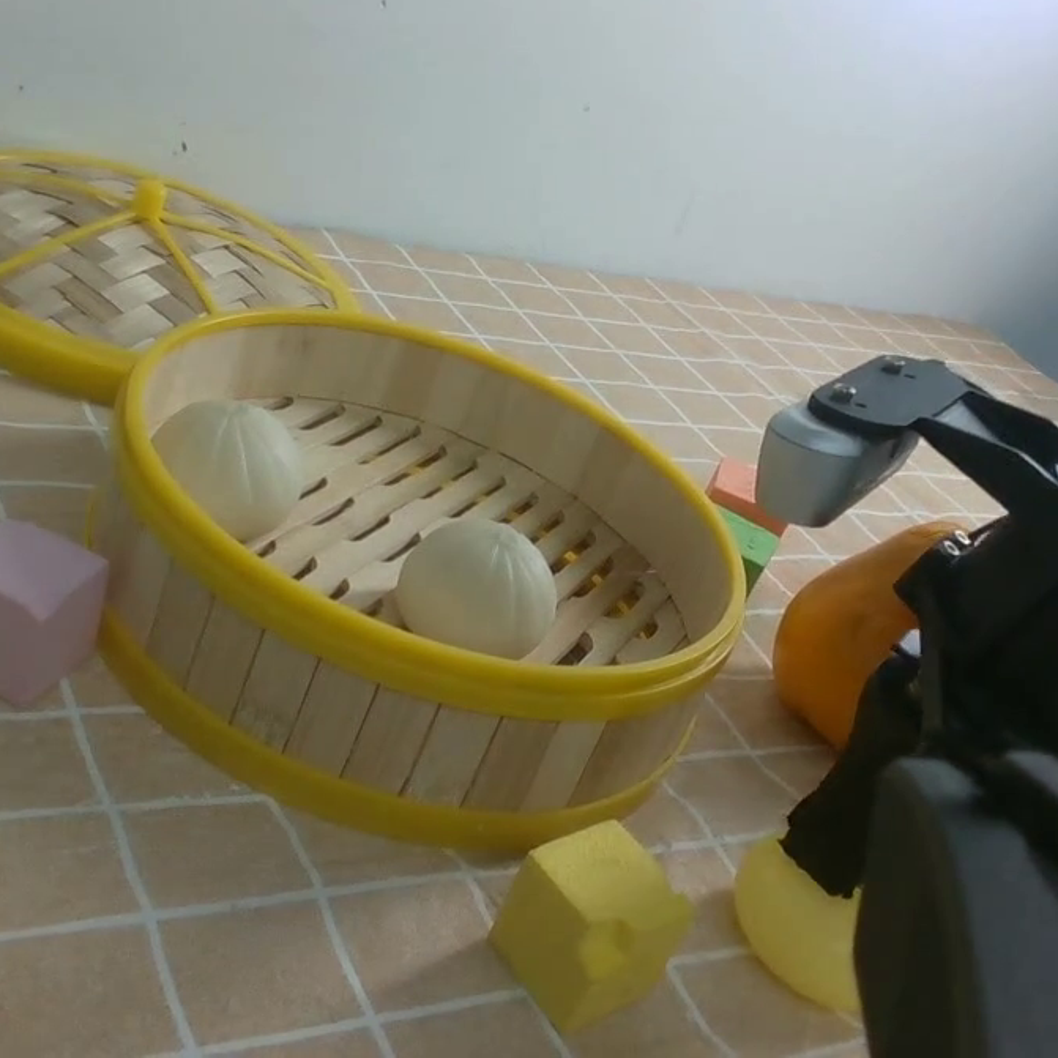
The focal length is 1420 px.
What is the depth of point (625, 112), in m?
0.891
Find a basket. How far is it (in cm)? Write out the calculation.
Position in the image: (423, 740)
Edge pixels: (110, 486), (704, 684)
Size in pixels = sqrt((704 - 110)^2 + (684 - 486)^2) = 626 px
True size ≈ 19.2 cm
Distance from the camera = focal length * true size / size in pixels = 1420 * 19.2 / 626 = 43.6 cm
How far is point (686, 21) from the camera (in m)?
0.869
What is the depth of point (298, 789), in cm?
41.4
